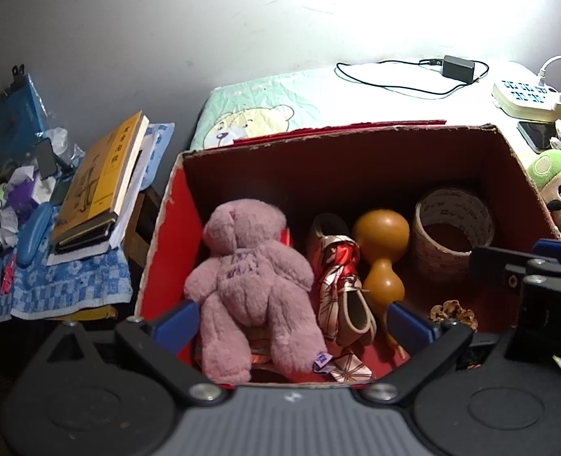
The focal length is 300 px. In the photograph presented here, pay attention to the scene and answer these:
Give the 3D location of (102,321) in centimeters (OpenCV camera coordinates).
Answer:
(-25.0, 13.0, 35.6)

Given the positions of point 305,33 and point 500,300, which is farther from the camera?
point 305,33

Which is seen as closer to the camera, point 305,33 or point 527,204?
point 527,204

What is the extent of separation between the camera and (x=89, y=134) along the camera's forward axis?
0.658m

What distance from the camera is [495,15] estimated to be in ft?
1.350

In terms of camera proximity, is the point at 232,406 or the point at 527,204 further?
the point at 527,204

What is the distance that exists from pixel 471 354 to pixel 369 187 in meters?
0.218

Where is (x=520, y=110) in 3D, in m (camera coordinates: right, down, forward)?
(0.407, -0.204, 0.368)

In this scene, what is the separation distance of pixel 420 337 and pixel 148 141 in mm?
587

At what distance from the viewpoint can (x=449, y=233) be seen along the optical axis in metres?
0.297

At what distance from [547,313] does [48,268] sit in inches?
24.11

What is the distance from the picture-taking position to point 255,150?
249 mm

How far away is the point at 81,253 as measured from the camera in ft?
1.344

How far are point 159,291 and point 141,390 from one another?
15.5 cm

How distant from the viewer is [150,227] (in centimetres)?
62.6

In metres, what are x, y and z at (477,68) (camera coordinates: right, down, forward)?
(0.421, -0.348, 0.486)

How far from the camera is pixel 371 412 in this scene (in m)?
0.051

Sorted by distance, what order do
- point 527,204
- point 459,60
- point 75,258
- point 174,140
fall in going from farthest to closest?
point 174,140
point 459,60
point 75,258
point 527,204

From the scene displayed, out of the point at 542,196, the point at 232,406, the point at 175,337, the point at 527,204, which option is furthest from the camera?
the point at 542,196

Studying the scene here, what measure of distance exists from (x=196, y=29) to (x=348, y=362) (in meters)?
0.609

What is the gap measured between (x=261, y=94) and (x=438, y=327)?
54.5 centimetres

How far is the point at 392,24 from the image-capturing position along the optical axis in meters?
0.481

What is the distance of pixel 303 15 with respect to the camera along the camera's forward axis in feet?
1.567
